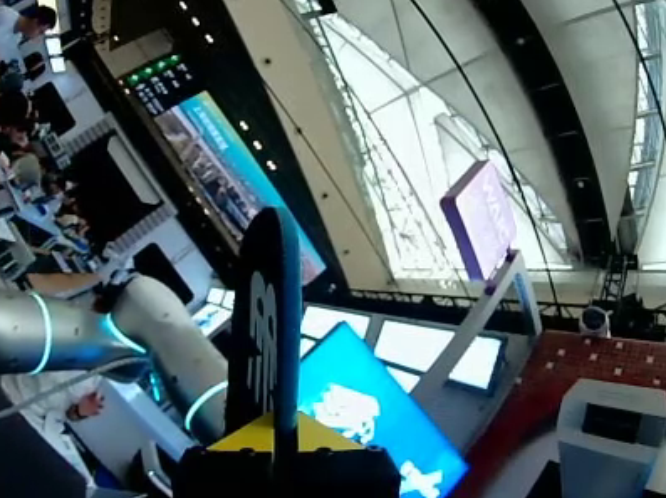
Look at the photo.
how far is it the surface at (76,83) to the surface at (260,143)
(Unit: metres) No need to be exact. 3.9 meters
How much distance separates the camera from the surface at (51,198) (metres)? No need to be exact. 3.2 meters
Distance from the surface at (51,198) to the surface at (299,155) (metres)? No need to be exact. 3.9 meters
Range to the surface at (228,17) (metres)? No need to be exact. 4.6 meters
Report the depth value at the surface at (168,237). (Unit: metres) No need to be exact. 5.7 meters
Give me the depth of the surface at (415,292). (Unit: metres) No need to be exact. 5.4 meters
Camera distance of the surface at (299,155) (metres)? No need to be exact. 5.8 meters
